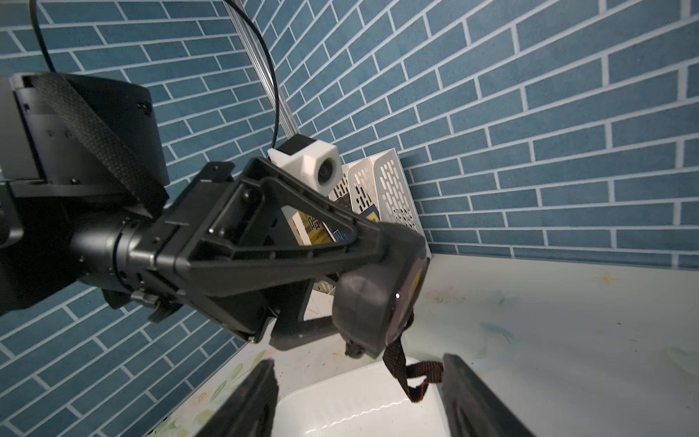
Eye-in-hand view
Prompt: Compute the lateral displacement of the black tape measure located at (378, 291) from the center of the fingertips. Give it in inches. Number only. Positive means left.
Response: -0.4

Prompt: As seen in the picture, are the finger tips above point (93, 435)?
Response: yes

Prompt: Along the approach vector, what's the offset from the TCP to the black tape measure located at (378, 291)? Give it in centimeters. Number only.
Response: 2.3

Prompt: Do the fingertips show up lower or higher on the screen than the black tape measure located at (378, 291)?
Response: lower

